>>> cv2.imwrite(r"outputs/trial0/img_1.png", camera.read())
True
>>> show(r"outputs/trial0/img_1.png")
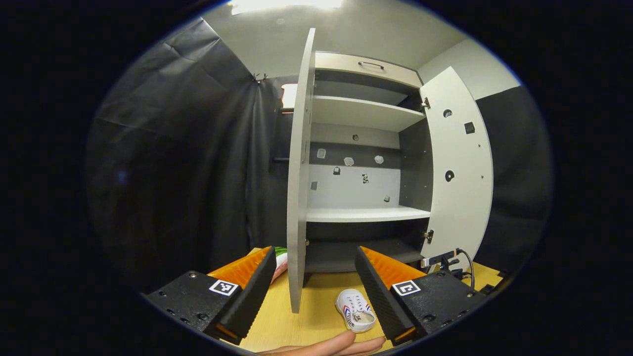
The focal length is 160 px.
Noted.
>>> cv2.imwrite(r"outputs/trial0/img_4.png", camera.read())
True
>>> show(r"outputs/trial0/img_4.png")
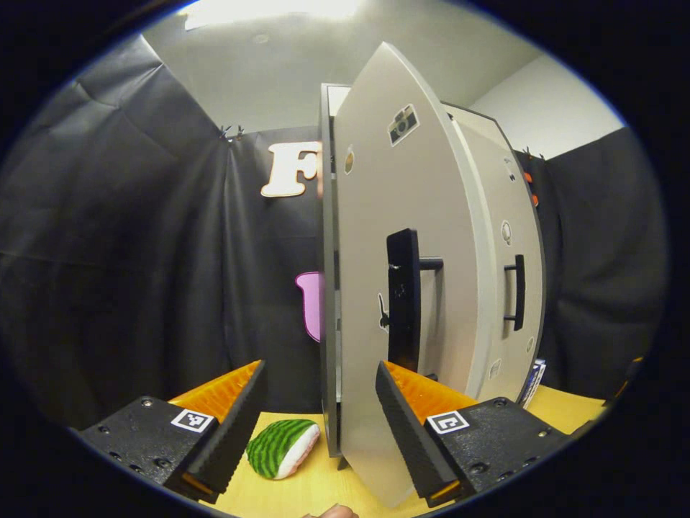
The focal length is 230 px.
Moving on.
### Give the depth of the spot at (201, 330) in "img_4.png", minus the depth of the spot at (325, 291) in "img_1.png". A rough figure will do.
23cm

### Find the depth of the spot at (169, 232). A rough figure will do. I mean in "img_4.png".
53cm

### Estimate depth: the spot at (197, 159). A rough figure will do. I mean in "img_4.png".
65cm

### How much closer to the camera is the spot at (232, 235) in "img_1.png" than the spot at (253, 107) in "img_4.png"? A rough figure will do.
17cm

